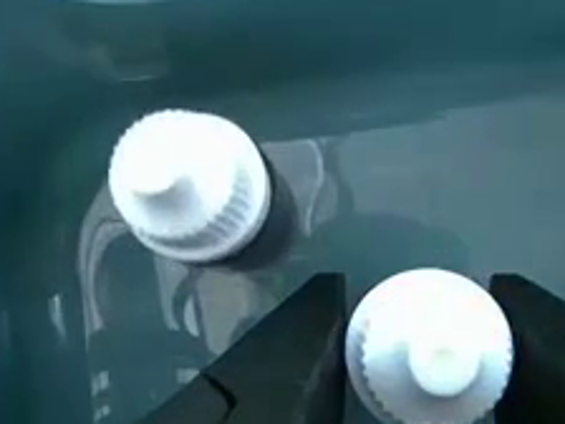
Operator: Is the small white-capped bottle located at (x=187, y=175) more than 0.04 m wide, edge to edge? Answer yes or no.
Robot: No.
